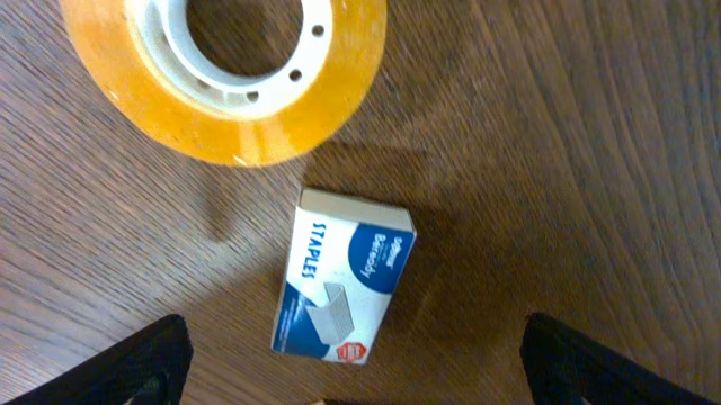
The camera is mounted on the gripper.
Question: how far between the spot at pixel (x=541, y=221) and the white core near (x=227, y=68)
(1) 5 centimeters
(2) 7 centimeters
(3) 10 centimeters
(4) 3 centimeters
Answer: 3

Question: How far is the spot at pixel (x=425, y=314) from where the picture was taken?
(1) 8 centimeters
(2) 13 centimeters
Answer: 2

Question: At what distance from the camera does the spot at pixel (x=523, y=90) appear?
(1) 14 centimeters
(2) 9 centimeters
Answer: 2

Question: Could you estimate how far the white core near (x=227, y=68) is from the camera?
(1) 18 centimeters
(2) 8 centimeters
Answer: 2

Question: So how far away from us is the spot at pixel (x=437, y=143) in this picture?
(1) 10 centimeters
(2) 6 centimeters
Answer: 1

Question: What's the distance from my viewpoint to the spot at pixel (x=541, y=221)?
(1) 4 centimeters
(2) 6 centimeters
(3) 11 centimeters
Answer: 3

Question: Camera-to-spot at pixel (x=388, y=153) range?
(1) 1 centimeter
(2) 10 centimeters
(3) 5 centimeters
(4) 2 centimeters
Answer: 2

Question: How far is the spot at pixel (x=484, y=343) from where the picture was taken?
(1) 62 centimeters
(2) 14 centimeters
(3) 131 centimeters
(4) 30 centimeters
Answer: 2

